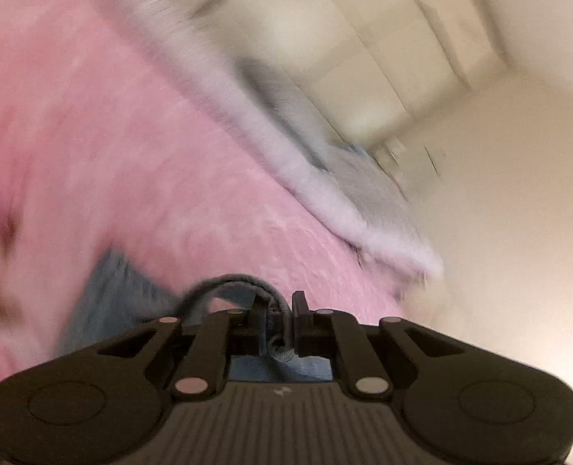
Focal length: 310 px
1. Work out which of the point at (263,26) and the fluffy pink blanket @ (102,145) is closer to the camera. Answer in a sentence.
It's the fluffy pink blanket @ (102,145).
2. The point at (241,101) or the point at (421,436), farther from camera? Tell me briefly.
the point at (241,101)
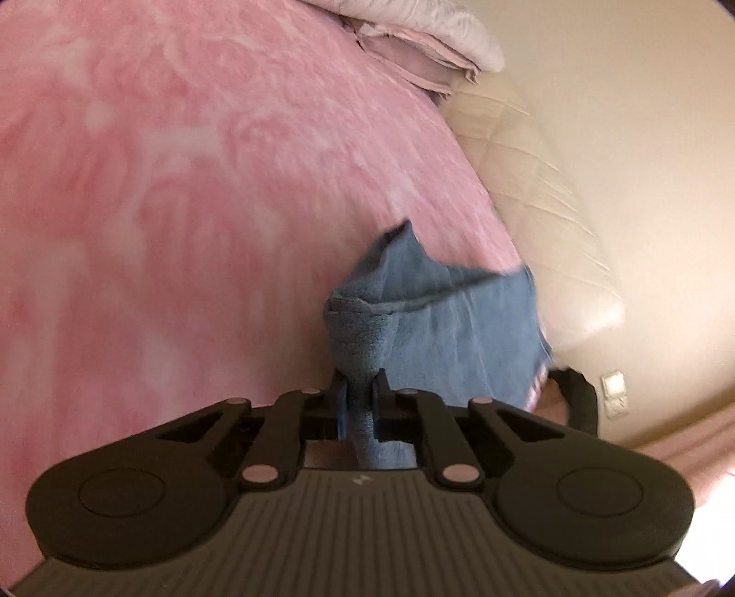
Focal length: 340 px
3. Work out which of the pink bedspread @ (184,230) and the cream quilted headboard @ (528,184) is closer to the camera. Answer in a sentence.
It's the pink bedspread.
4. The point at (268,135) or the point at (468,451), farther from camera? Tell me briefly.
the point at (268,135)
